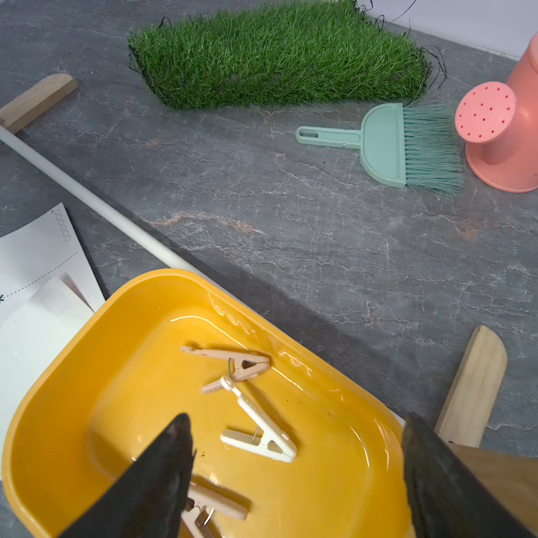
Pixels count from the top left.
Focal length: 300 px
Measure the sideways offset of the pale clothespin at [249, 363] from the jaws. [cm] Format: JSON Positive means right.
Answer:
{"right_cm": -4.2}
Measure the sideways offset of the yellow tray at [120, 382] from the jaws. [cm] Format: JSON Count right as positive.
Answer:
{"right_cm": -15.1}
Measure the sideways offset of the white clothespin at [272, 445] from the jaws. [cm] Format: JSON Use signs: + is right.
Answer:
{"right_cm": -1.9}
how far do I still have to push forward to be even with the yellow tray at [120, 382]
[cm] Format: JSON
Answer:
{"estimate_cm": 12.4}
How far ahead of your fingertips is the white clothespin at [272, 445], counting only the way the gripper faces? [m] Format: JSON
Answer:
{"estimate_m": 0.089}
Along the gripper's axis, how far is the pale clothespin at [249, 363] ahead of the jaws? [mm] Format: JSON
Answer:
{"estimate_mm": 135}
